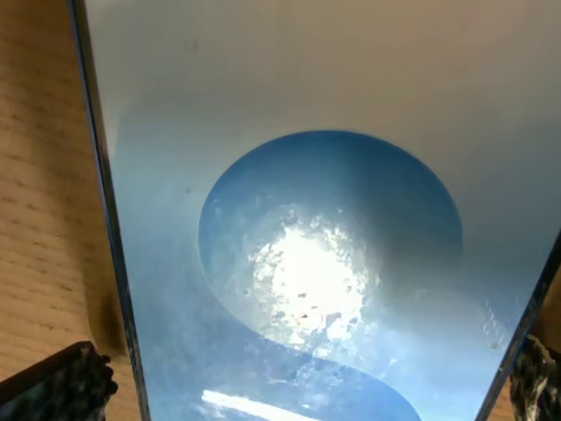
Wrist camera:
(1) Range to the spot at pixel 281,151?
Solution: 7.2 cm.
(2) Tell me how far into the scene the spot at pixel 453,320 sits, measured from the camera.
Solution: 8.4 cm.
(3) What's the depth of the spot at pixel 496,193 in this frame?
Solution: 7.1 cm.
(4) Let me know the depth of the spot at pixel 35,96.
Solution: 7.3 cm.
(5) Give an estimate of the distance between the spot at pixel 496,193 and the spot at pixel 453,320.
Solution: 2.8 cm.
